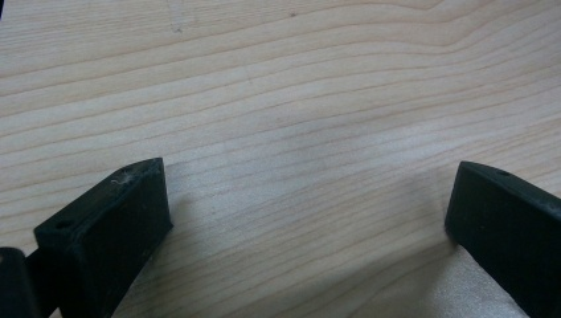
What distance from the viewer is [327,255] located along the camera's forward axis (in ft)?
0.31

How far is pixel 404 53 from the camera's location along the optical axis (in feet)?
0.42

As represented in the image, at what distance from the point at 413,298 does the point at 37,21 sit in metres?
0.20

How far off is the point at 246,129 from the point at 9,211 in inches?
3.39

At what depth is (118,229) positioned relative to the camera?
2.51 inches

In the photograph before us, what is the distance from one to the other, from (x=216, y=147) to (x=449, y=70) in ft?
0.34

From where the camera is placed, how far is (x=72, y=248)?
0.05m

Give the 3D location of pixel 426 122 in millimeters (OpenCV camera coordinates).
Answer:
(58, -15, 114)

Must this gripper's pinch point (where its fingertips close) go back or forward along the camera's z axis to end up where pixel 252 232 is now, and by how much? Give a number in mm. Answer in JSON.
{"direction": "back", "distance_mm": 17}

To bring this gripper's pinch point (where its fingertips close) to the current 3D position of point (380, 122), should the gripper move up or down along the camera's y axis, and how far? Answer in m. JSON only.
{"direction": "up", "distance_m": 0.022}

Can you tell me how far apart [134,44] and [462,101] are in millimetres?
145

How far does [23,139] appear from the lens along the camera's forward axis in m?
0.11

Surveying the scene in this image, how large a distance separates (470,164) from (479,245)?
2.2 centimetres

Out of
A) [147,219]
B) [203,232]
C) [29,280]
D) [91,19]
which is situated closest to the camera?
[29,280]

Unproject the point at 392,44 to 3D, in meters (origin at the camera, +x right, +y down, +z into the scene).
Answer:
(0.051, -0.053, 0.131)

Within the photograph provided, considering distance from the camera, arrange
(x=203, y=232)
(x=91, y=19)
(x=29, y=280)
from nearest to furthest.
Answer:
(x=29, y=280) < (x=203, y=232) < (x=91, y=19)

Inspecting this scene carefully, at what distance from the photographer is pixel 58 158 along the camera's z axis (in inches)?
4.17

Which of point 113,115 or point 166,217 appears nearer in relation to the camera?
point 166,217

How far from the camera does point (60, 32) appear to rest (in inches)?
5.19

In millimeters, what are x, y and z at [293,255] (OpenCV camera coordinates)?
(4, 31, 93)

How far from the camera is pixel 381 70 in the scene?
0.409ft

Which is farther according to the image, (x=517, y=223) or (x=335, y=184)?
(x=335, y=184)

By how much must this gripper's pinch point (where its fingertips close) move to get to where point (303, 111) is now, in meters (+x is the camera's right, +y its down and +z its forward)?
(0.000, -0.026, 0.002)

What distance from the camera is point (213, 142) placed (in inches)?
4.32

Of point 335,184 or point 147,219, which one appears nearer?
point 147,219

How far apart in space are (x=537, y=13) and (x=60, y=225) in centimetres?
20.7

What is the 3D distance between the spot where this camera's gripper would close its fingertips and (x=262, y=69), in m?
0.05
